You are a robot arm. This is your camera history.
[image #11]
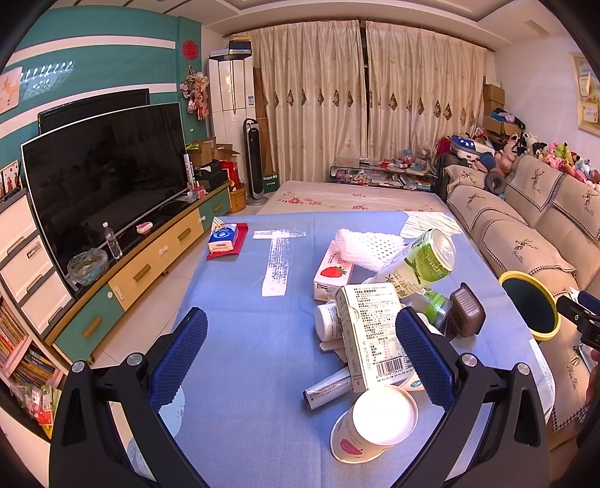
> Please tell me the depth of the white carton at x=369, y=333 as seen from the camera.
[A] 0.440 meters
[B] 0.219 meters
[B] 0.219 meters
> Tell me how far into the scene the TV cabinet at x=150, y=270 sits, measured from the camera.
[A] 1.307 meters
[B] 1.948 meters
[A] 1.307 meters
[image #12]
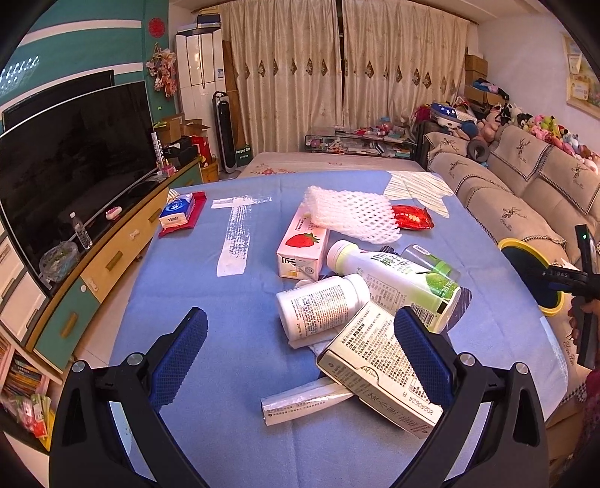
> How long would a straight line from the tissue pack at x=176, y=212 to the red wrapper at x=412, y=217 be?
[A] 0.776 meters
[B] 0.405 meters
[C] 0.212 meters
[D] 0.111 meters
[B] 0.405 meters
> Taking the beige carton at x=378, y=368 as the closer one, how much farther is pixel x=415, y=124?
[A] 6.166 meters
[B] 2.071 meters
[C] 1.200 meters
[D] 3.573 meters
[B] 2.071 meters
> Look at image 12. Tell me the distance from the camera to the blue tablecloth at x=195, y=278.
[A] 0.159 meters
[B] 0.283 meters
[B] 0.283 meters
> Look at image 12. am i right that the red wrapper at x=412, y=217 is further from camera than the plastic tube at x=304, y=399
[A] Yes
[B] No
[A] Yes
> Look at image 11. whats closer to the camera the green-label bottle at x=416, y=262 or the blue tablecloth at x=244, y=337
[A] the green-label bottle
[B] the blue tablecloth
[A] the green-label bottle
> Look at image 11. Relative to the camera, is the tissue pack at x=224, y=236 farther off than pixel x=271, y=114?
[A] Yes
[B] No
[B] No
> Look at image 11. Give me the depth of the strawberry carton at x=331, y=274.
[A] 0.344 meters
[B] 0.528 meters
[A] 0.344 meters
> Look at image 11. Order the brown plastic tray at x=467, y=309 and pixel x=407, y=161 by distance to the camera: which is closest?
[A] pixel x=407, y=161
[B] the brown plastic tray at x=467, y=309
[B] the brown plastic tray at x=467, y=309
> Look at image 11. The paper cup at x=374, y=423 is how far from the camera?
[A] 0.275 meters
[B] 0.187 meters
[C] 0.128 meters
[C] 0.128 meters
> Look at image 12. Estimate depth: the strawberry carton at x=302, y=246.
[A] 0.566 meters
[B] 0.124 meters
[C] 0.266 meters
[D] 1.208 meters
[C] 0.266 meters
